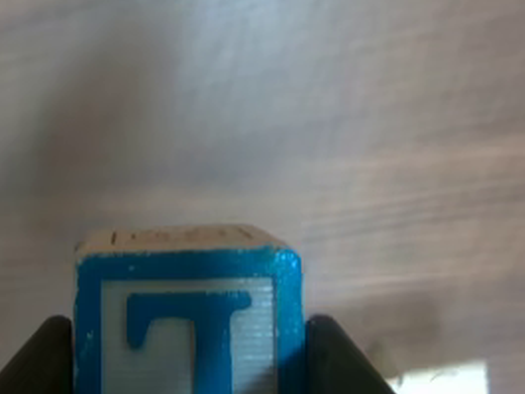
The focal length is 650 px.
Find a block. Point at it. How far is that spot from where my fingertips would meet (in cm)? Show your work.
Where the fingertips would meet: pixel (170, 352), depth ≈ 9.5 cm
Block: pixel (189, 331), depth ≈ 8.2 cm
Ahead = object depth - fingertip depth = 8.2 - 9.5 = -1.3 cm
Right of the fingertips ≈ 0.3 cm
Down from the fingertips ≈ -0.7 cm
Distance = √(ahead² + right² + down²) = √((-1.3)² + 0.3² + (-0.7)²) = 1.5 cm
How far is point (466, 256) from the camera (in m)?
0.25
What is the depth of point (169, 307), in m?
0.08
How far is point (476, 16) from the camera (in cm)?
23.9
